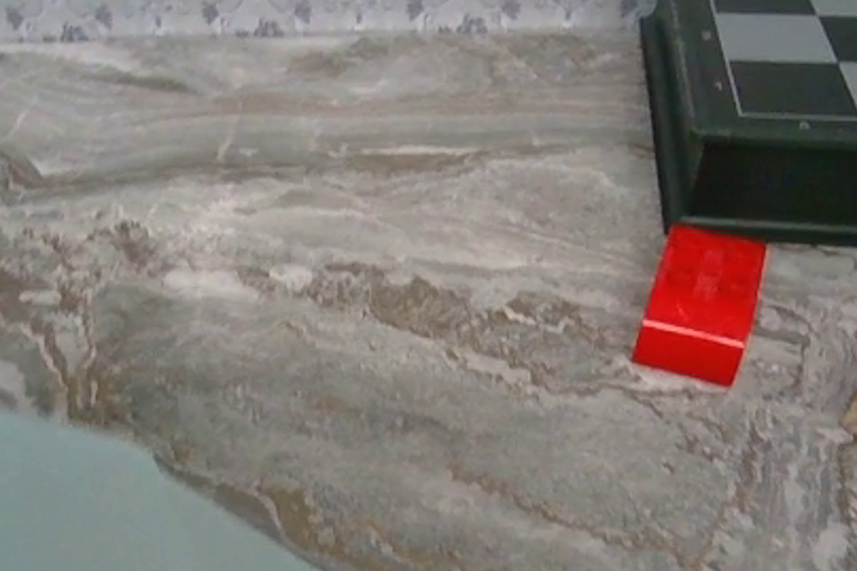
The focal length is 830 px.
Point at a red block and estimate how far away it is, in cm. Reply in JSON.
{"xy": [705, 296], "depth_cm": 26.1}
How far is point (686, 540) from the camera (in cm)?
22.6
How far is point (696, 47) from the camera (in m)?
0.32
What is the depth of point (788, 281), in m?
0.29
